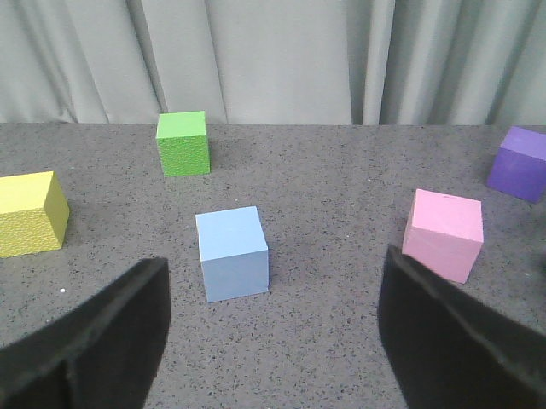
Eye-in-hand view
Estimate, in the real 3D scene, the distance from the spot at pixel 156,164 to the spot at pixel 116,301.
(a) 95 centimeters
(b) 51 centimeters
b

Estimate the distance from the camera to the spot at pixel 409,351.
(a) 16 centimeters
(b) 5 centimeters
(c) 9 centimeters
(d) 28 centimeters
c

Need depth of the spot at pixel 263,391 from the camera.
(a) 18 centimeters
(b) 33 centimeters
b

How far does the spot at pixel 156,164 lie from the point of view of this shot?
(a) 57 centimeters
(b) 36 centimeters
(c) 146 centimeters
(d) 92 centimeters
a

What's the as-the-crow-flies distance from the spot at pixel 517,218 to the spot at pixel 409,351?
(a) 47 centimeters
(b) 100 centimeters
a

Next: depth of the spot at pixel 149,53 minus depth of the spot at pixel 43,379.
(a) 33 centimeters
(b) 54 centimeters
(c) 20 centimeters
b

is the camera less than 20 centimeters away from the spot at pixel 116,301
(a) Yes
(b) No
a

